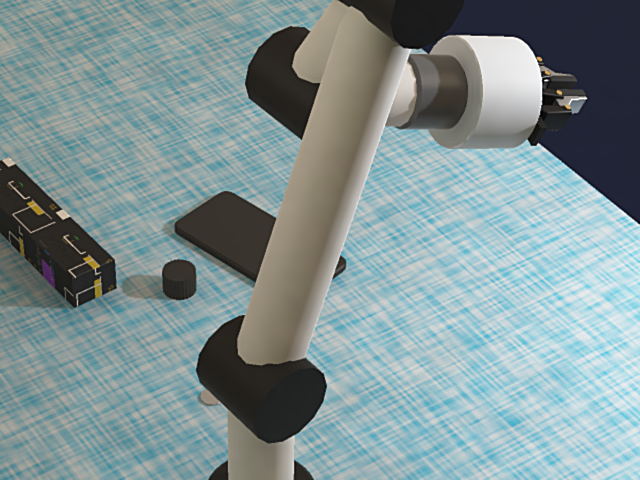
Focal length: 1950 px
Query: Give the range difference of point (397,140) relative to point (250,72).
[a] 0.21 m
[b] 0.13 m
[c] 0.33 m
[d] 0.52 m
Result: [d]
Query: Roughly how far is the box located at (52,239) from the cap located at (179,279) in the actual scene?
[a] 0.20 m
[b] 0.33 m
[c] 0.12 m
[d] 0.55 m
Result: [c]
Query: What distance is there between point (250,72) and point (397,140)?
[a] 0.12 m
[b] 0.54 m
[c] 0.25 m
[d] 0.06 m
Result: [b]
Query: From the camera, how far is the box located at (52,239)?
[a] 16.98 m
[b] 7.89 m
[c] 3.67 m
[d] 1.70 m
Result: [d]
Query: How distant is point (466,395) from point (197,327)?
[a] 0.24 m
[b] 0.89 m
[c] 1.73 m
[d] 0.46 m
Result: [a]
